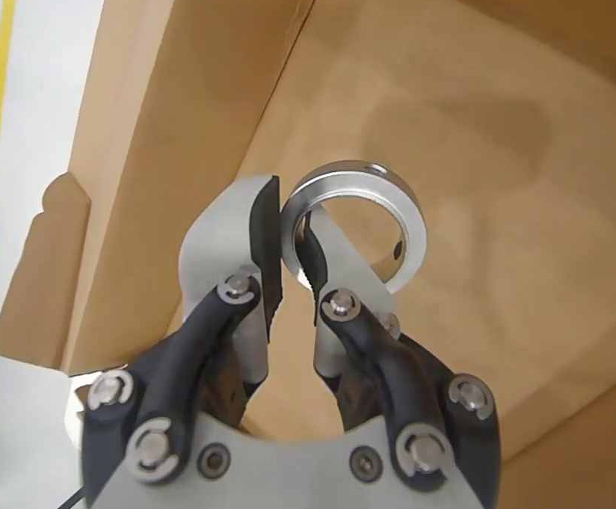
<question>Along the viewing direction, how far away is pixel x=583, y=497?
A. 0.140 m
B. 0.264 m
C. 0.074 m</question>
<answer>A</answer>
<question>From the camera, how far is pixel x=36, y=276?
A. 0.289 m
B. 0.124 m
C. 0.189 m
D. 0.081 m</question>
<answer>A</answer>
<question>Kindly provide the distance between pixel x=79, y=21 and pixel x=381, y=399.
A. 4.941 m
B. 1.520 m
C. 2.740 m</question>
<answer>B</answer>
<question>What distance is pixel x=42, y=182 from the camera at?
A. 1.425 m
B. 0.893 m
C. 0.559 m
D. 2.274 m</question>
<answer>A</answer>
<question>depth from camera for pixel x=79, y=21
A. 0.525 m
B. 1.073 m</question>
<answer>B</answer>
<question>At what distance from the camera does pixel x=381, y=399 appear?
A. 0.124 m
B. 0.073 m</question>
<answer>B</answer>
